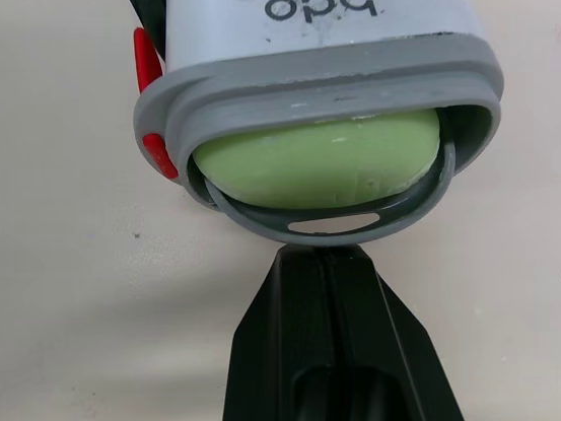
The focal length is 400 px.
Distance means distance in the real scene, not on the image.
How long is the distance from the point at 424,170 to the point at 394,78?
1.8cm

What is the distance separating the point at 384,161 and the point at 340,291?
2.5 cm

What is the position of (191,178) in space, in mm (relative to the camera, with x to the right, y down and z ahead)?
(-18, -6, 79)

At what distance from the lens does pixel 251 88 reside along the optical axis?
6.7 centimetres

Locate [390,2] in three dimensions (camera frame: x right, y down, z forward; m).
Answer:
(0.020, -0.038, 0.072)

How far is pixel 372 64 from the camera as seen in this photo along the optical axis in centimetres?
6.9

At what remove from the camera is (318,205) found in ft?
0.250

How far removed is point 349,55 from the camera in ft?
0.227

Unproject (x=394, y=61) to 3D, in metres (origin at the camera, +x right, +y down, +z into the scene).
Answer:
(0.019, -0.026, 0.068)

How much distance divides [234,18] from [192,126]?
0.021 m

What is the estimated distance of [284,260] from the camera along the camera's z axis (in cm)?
8.3

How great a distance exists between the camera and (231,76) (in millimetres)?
67

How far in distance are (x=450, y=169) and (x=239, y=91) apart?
0.044 m

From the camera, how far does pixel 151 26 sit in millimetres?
90

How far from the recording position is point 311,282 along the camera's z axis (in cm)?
7.5

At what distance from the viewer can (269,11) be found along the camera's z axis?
2.78 inches

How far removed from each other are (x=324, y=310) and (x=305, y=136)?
3.0cm

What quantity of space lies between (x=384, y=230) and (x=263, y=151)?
0.095 feet
